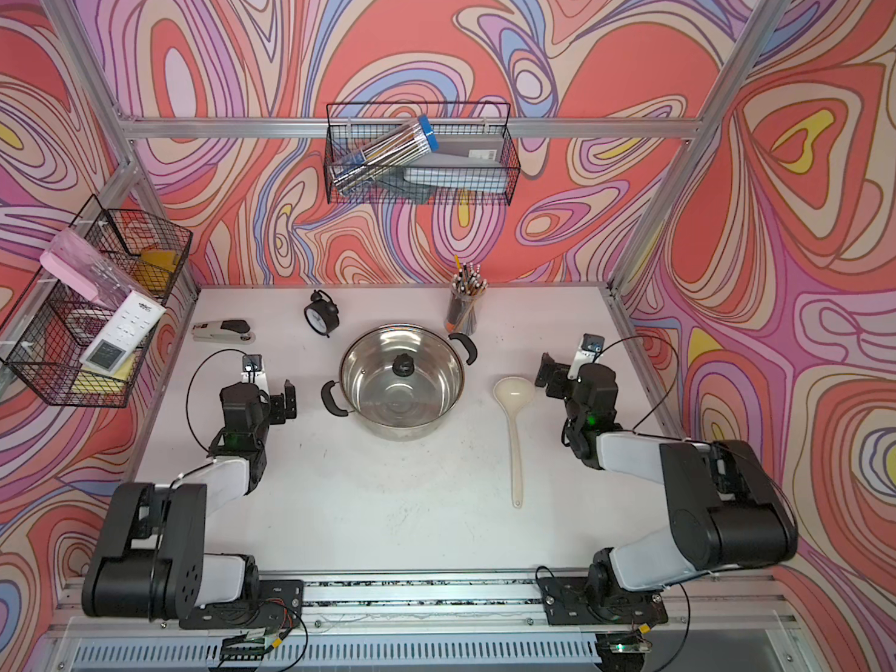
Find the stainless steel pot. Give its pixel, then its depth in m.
(400, 383), 1.032 m
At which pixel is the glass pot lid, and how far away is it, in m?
(401, 374), 0.884 m
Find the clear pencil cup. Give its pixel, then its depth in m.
(468, 282), 1.006 m
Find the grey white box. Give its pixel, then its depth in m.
(458, 163), 0.891 m
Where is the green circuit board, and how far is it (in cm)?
(247, 648), 73.7 cm
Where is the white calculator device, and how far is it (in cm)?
(127, 328), 69.6 cm
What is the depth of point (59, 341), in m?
0.719
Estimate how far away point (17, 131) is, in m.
0.678
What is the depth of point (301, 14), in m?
0.788
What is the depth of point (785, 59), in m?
0.742
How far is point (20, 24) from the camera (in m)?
0.687
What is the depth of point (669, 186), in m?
1.010
